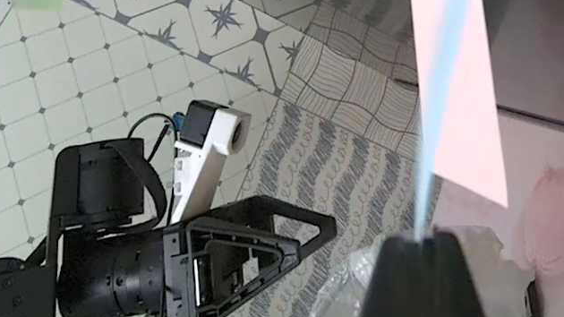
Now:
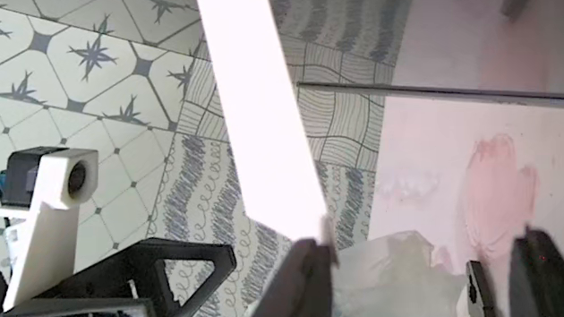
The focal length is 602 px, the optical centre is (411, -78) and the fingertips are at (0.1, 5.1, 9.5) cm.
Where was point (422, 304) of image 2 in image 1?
[495, 286]
